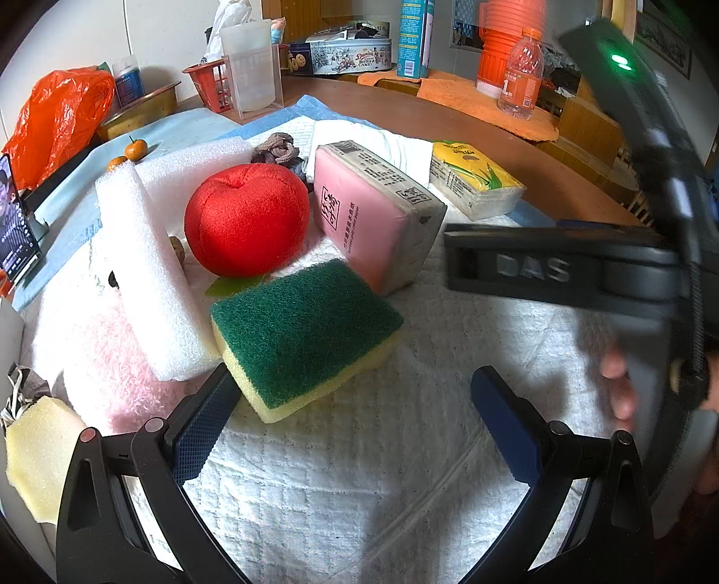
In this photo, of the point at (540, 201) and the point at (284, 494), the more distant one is the point at (540, 201).
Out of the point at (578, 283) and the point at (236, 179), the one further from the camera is the point at (236, 179).
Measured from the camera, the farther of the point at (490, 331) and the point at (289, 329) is the point at (490, 331).
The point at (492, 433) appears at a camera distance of 8.3 centimetres.
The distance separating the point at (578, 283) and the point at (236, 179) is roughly 13.9 centimetres.
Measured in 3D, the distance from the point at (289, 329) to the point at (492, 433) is 8.0 centimetres.
